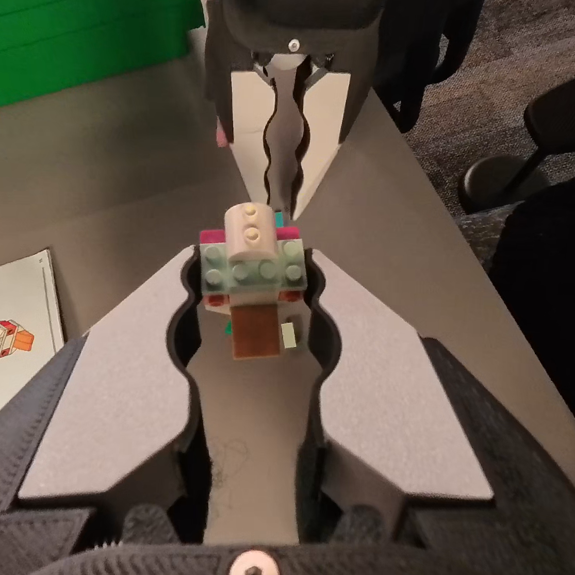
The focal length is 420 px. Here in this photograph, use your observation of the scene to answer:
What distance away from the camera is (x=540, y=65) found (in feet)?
4.494

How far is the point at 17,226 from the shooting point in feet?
1.004

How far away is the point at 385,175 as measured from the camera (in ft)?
1.091

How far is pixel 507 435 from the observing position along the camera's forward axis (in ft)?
0.247

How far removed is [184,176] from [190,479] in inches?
11.45

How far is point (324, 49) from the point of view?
221 millimetres

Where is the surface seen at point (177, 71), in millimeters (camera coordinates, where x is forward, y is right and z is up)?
(363, -100, 189)

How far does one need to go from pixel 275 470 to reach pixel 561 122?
455 mm

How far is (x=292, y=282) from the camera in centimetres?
12.6

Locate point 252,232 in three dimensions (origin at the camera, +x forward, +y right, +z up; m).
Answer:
(0.121, -0.011, 0.016)

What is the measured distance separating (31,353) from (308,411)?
18.8 cm

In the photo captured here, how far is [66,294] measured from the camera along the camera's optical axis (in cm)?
28.9

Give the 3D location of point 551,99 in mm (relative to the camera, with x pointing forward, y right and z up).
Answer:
(467, 275, 198)

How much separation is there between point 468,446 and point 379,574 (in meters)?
0.030

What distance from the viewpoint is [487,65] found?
1367 millimetres

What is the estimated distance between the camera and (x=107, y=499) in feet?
0.197
